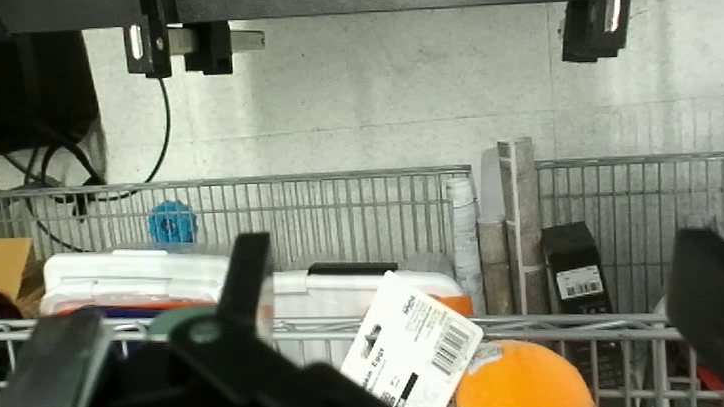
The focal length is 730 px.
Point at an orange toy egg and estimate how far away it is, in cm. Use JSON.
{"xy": [531, 383], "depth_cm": 44.7}
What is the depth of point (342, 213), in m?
1.135
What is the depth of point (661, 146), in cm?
112.3
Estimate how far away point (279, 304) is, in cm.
95.7
